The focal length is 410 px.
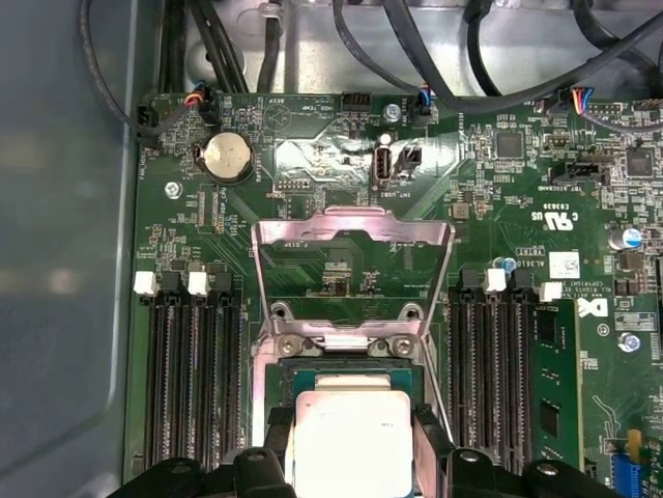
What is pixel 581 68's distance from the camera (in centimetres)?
17.1

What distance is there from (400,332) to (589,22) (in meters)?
0.153

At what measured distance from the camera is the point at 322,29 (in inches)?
7.81

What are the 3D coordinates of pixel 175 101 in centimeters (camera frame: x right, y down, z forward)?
(-6.8, -6.7, 18.0)

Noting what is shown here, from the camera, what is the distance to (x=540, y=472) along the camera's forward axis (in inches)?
3.85

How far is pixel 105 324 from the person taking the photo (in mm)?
157

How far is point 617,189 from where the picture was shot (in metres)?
0.179

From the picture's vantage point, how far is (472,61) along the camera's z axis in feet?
0.625

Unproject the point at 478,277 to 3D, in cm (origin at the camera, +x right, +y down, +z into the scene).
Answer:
(5.8, 0.9, 15.9)

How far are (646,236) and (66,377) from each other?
0.234 meters

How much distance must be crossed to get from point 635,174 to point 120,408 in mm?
241

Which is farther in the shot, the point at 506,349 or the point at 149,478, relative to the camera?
the point at 506,349

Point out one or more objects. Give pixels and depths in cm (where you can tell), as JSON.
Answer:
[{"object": "circuit board", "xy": [518, 186], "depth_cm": 17.9}, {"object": "cpu cover", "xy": [353, 221]}]

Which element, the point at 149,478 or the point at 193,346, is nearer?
the point at 149,478

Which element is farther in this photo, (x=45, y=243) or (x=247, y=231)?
(x=247, y=231)

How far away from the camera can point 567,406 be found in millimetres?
144

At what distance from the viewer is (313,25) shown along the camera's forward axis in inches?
7.81

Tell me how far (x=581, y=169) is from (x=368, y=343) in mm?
114
